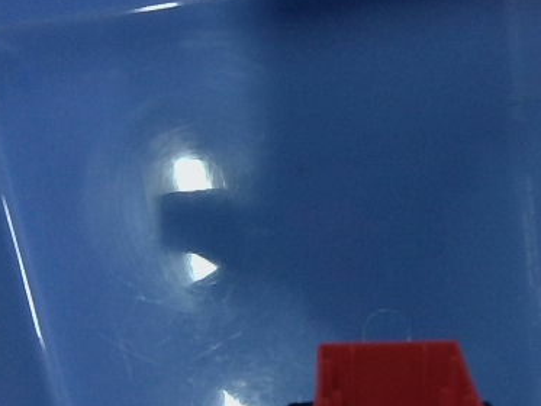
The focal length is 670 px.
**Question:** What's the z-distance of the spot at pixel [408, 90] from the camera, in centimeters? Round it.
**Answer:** 21

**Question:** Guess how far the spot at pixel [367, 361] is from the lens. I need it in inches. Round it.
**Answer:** 6

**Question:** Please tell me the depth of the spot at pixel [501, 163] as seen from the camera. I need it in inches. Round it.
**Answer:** 8

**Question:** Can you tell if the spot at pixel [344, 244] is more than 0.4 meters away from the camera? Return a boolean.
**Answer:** False

